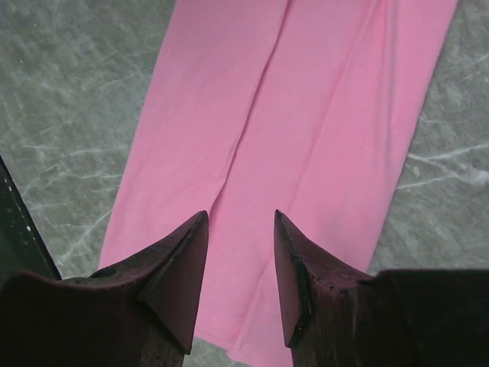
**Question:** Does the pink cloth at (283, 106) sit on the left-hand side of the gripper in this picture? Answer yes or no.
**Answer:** No.

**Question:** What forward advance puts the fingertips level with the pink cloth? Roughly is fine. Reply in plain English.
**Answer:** Moving straight along its axis, the tool tip reaches the level of the pink cloth after 162 mm.

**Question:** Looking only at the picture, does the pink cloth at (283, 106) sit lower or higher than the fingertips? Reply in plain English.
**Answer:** The pink cloth at (283, 106) is higher in the picture.

